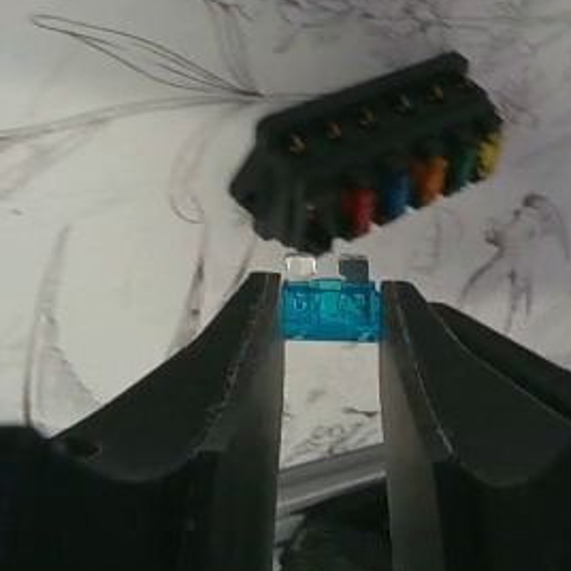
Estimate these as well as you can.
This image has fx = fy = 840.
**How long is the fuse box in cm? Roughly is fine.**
10

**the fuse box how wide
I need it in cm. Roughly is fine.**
5

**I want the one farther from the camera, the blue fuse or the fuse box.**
fuse box

